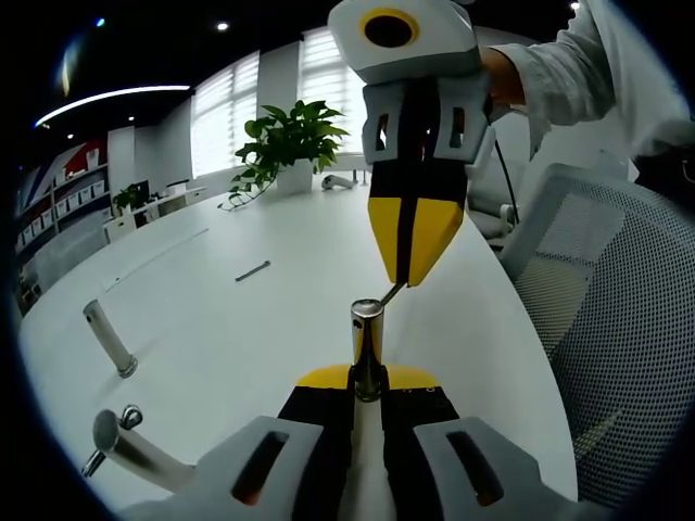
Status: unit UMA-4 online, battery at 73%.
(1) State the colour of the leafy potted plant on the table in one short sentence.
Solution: The plant is green.
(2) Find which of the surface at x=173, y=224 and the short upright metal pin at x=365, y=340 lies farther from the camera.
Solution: The surface at x=173, y=224.
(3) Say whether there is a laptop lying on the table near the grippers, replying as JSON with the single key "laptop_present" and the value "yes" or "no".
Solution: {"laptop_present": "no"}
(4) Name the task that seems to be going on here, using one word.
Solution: Assembly
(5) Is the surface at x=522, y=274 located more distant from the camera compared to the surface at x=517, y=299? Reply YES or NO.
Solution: YES.
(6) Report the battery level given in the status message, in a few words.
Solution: 73% battery
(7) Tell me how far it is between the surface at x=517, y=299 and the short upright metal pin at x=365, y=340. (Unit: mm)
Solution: ~179mm.
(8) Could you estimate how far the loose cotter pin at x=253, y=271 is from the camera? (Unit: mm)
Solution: ~247mm.
